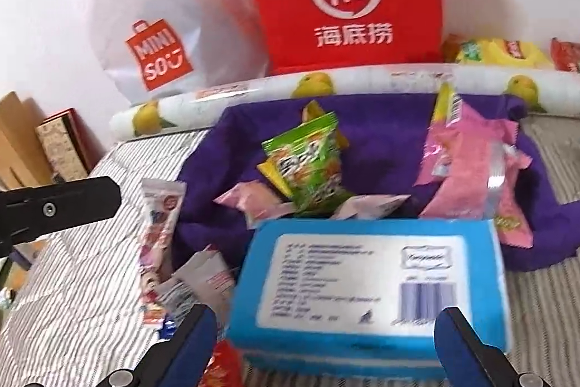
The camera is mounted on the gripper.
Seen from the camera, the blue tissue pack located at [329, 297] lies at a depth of 18.5 centimetres.
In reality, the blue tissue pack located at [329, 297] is 9.6 centimetres wide.
